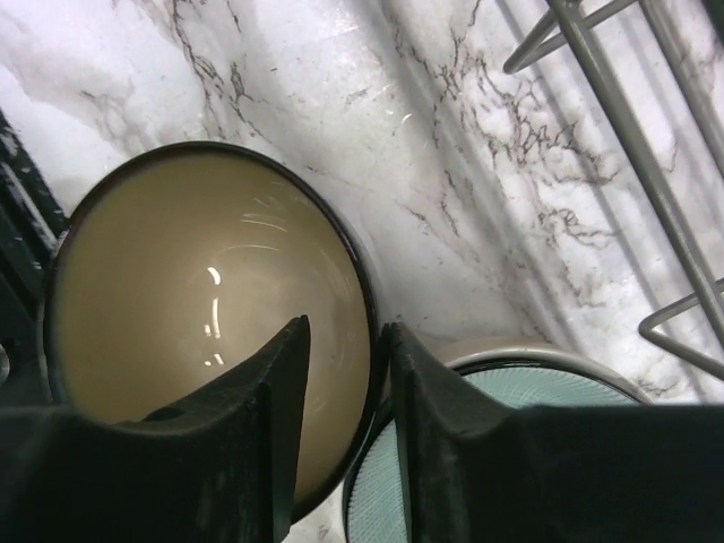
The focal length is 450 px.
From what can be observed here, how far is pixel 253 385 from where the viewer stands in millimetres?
91

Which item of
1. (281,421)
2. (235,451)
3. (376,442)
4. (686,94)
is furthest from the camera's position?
(686,94)

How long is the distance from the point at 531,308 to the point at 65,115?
0.229 m

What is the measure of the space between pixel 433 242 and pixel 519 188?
0.146ft

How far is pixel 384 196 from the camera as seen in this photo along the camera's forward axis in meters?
0.198

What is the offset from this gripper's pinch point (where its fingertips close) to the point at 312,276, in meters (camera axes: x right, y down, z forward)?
(-0.014, -0.019, 0.017)

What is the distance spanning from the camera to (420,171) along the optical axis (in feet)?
0.642

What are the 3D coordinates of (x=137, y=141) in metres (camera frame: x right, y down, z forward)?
(-0.103, -0.060, 0.199)

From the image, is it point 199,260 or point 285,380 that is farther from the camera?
point 199,260

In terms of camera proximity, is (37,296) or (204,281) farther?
(37,296)

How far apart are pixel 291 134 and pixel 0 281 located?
0.502 feet

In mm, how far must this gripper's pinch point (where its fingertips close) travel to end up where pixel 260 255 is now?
48

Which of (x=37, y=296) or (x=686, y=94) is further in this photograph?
(x=37, y=296)

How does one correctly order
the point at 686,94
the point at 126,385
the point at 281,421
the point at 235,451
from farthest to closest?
the point at 686,94
the point at 126,385
the point at 281,421
the point at 235,451

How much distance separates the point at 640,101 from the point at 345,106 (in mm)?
127

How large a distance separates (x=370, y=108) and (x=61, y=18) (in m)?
0.141

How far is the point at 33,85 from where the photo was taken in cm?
19.7

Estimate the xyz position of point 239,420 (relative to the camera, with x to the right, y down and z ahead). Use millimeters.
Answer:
(-22, 25, 77)

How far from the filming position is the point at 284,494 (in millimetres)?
115

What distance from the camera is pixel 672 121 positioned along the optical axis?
0.188m

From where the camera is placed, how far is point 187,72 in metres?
0.193

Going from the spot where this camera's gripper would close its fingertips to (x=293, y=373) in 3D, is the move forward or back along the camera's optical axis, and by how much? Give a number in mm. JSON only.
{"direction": "back", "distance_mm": 21}

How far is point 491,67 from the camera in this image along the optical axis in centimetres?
18.8

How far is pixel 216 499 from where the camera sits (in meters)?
0.065

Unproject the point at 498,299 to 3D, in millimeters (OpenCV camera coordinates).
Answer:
(61, 11, 203)

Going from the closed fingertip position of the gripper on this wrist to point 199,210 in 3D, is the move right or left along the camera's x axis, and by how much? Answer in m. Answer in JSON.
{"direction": "left", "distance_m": 0.052}

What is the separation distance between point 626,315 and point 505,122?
0.339 feet
